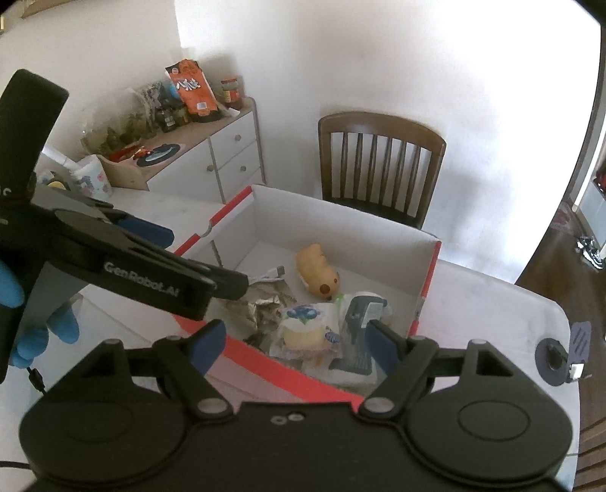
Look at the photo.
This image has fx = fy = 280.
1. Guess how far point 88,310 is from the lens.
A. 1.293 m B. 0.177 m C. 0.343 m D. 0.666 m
C
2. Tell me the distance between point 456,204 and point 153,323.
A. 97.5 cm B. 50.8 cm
A
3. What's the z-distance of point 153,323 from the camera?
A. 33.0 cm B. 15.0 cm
A
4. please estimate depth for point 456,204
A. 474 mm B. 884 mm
B
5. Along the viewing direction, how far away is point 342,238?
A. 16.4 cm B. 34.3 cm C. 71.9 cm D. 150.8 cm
B
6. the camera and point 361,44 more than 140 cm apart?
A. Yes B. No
B
